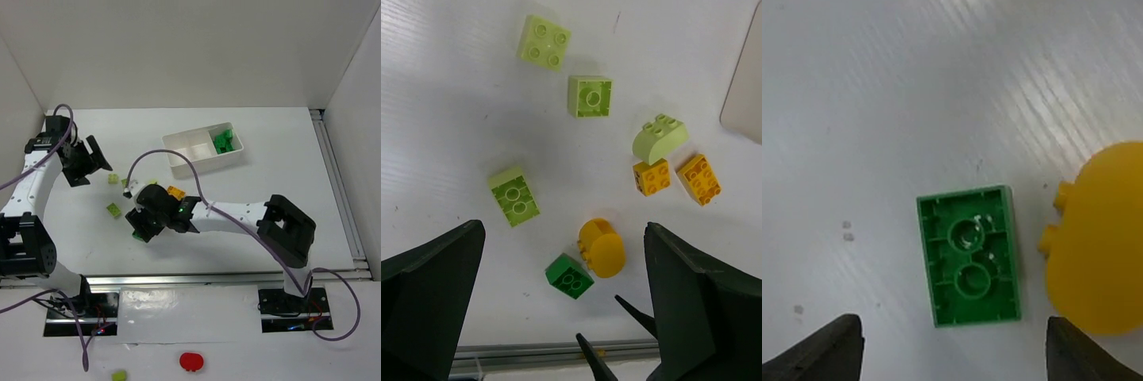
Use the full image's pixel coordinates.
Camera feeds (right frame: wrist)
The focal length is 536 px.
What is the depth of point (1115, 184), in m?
0.167
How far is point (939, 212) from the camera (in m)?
0.190
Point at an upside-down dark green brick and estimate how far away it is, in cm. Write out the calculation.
Pixel: (968, 257)
Edges: (963, 191), (979, 324)
Size in pixels = √((979 - 963)² + (324 - 191)²) = 134 px
Actual size ≈ 4.7 cm
Distance = focal length · actual size / size in pixels = 536 · 4.7 / 134 = 18.8 cm
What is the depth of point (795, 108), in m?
0.214
